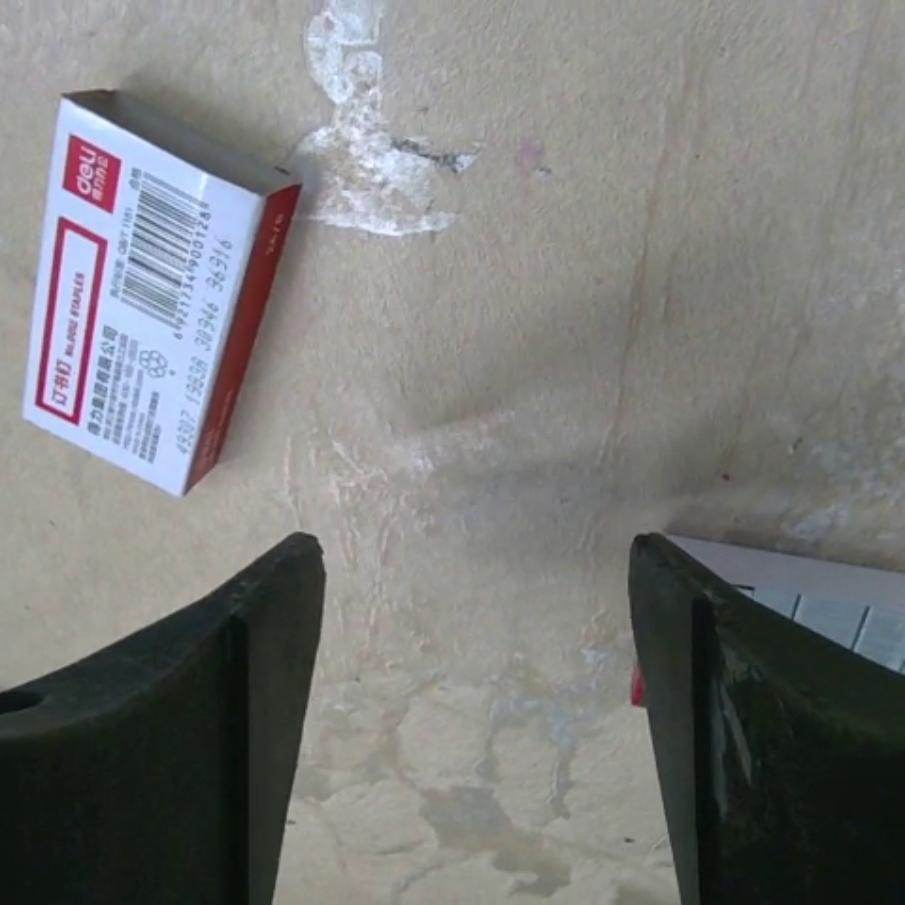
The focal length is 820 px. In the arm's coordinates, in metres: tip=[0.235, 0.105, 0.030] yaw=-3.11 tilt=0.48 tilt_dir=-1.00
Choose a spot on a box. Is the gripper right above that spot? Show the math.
Box: at (166, 221)
Where the gripper would land: (504, 491)
Error right in the picture ≈ -0.055 m
Error up in the picture ≈ 0.055 m
Picture right, in the arm's axes = (cos(yaw), sin(yaw)) = (cos(-3.11), sin(-3.11)) = (-1.000, -0.032)
Picture up, in the arm's axes = (-sin(yaw), cos(yaw)) = (0.032, -1.000)
Move = error right × picture right + error up × picture up = -0.055 × (-1.000, -0.032) + 0.055 × (0.032, -1.000) = (0.057, -0.053) m
Goal = tip + move = (0.235, 0.105) + (0.057, -0.053) = (0.292, 0.052) m
Length of the move = √(0.057² + (-0.053)²) = 0.078 m
Lined up (within 0.02 m)? 0.078 ≥ 0.02, so no
